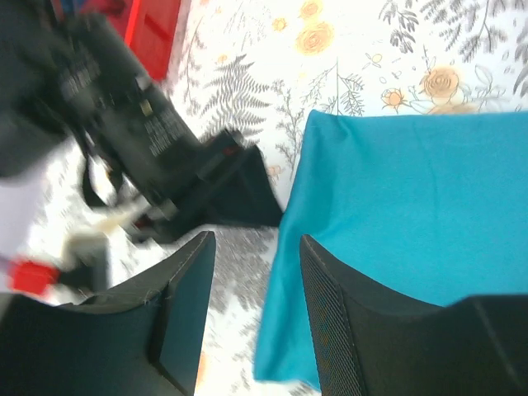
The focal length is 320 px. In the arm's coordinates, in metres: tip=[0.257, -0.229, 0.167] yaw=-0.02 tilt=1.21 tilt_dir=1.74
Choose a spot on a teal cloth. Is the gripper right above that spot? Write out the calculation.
Teal cloth: pixel (417, 200)
Going straight down, the gripper lands at: (336, 267)
Gap right in the picture ≈ 0.069 m
Gap up in the picture ≈ 0.046 m
Picture right, in the arm's axes = (cos(yaw), sin(yaw)) = (cos(-0.02), sin(-0.02)) = (1.000, -0.020)
Picture up, in the arm's axes = (-sin(yaw), cos(yaw)) = (0.020, 1.000)
Move = gap right × picture right + gap up × picture up = 0.069 × (1.000, -0.020) + 0.046 × (0.020, 1.000) = (0.070, 0.045) m
New position = tip + move = (0.257, -0.229) + (0.070, 0.045) = (0.327, -0.184) m
Distance to move = √(0.070² + 0.045²) = 0.083 m
Lined up (within 0.02 m)? 0.083 ≥ 0.02, so no
